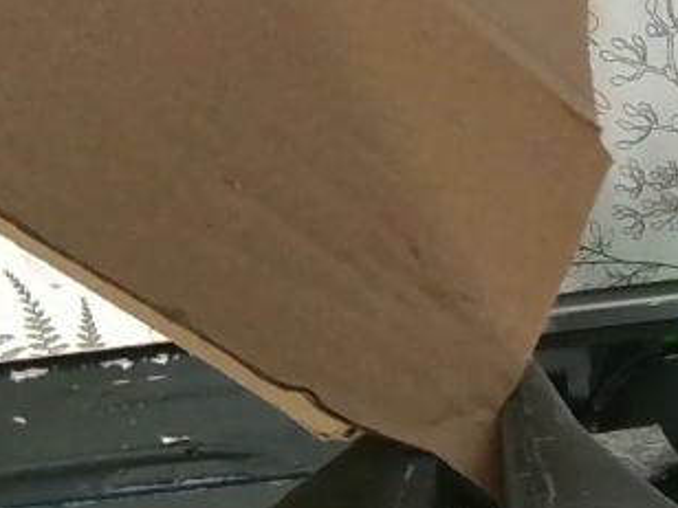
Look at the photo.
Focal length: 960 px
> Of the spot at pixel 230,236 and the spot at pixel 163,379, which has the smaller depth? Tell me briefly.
It's the spot at pixel 230,236.
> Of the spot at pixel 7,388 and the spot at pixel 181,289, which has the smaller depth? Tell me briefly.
That would be the spot at pixel 181,289.
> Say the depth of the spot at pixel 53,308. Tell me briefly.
It's roughly 36.9cm from the lens.
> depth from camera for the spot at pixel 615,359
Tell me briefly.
34.3cm, roughly.
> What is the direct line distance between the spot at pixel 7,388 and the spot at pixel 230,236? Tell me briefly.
approx 29.4cm
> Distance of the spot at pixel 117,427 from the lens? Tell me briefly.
38.7cm.
